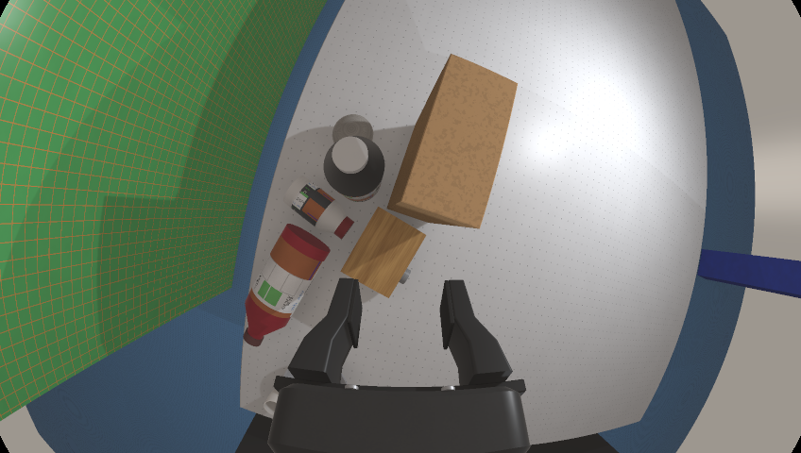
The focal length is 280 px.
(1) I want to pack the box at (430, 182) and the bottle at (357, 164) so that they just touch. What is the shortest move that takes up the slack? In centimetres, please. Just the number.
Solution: 1.9
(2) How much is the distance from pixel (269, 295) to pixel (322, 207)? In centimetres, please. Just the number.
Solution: 13.4
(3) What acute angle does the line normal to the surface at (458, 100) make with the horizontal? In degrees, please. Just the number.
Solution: 90
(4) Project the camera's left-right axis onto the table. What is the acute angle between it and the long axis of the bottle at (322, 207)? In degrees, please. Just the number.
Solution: 37
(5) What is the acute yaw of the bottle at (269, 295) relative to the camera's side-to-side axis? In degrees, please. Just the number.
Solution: 57
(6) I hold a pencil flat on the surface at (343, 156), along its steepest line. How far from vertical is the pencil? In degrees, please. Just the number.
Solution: 90
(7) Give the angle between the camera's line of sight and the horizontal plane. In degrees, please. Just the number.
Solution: 84
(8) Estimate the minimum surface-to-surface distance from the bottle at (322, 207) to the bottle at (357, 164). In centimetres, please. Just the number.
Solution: 1.1
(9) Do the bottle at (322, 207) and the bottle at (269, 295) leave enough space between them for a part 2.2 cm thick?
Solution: No.
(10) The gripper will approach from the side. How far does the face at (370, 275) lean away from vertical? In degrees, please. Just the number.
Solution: 90
